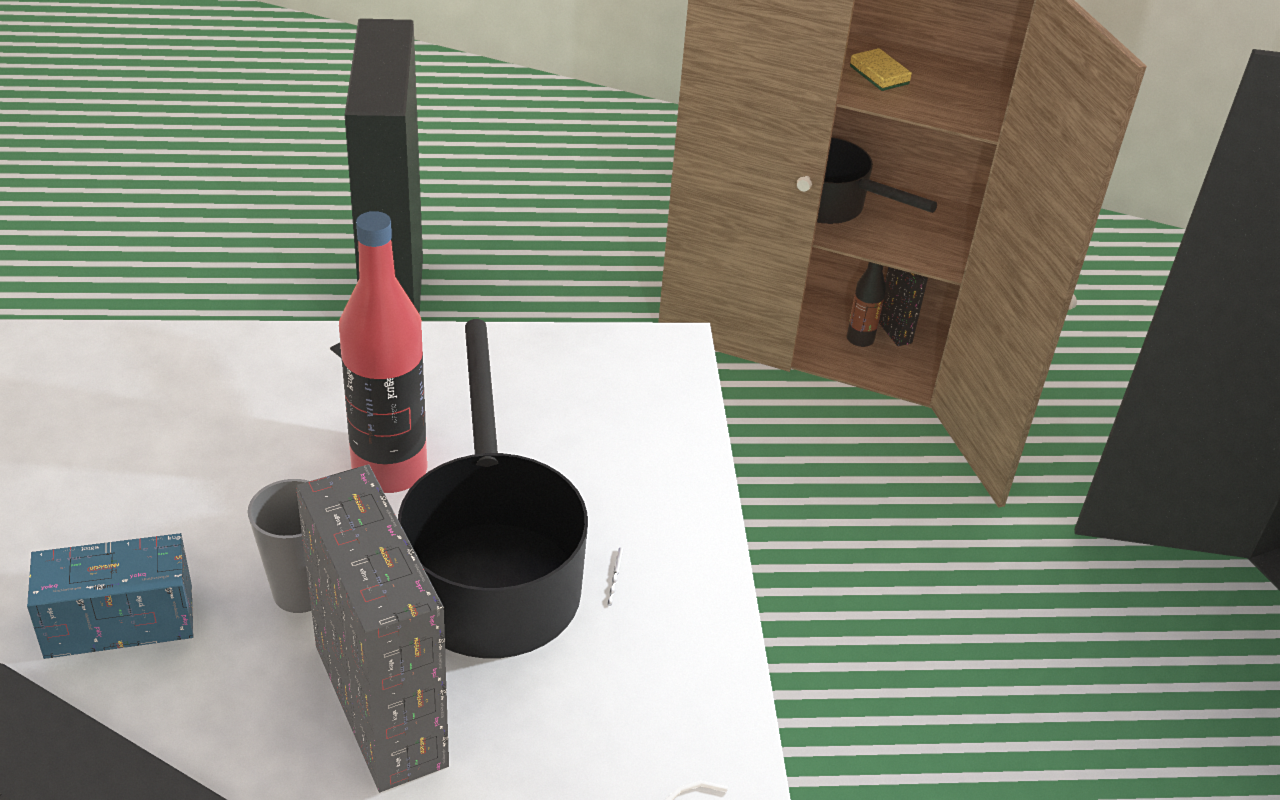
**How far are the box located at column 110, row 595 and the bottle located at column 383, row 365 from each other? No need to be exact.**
That's roughly 1 foot.

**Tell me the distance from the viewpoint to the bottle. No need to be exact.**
Roughly 5 feet from the viewpoint.

